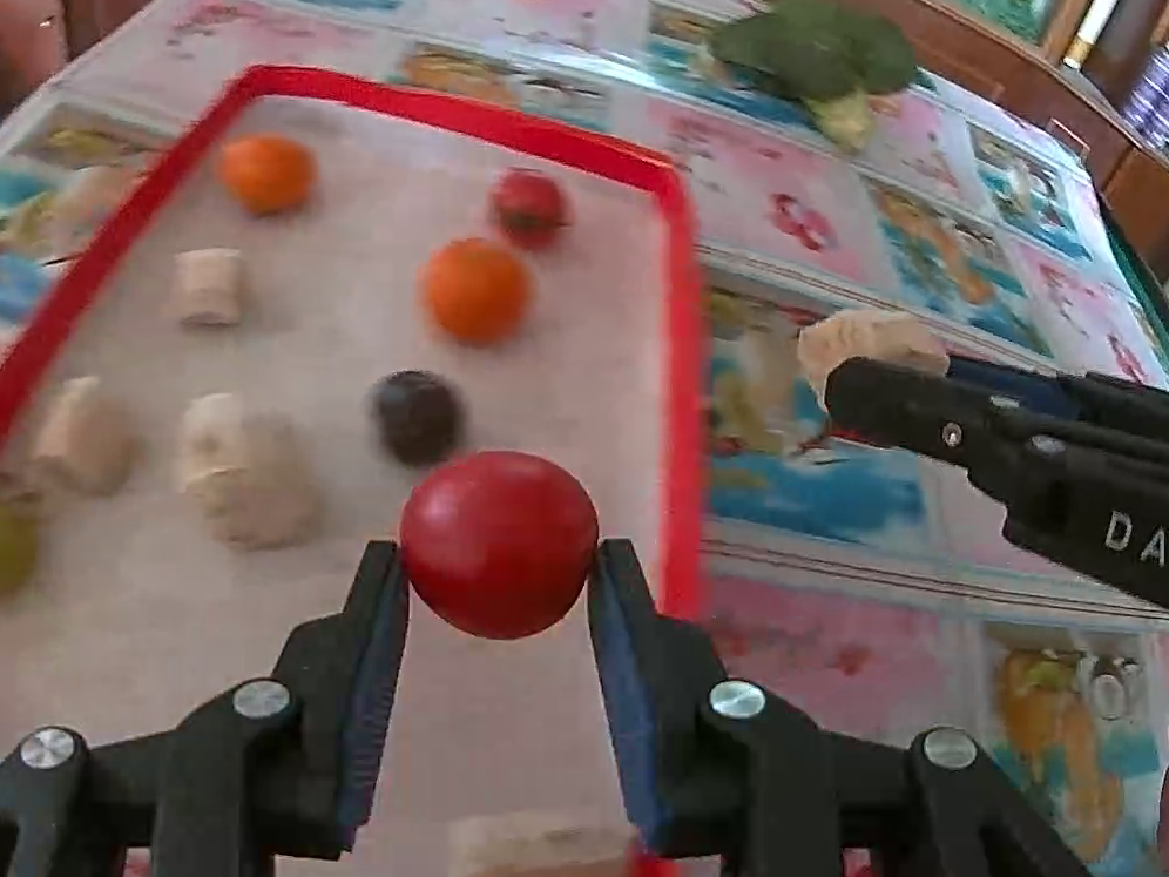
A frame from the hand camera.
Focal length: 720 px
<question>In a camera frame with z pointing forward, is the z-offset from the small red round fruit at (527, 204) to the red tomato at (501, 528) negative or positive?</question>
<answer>Negative.</answer>
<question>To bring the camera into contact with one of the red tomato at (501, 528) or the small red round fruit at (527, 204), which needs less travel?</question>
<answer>The red tomato.</answer>
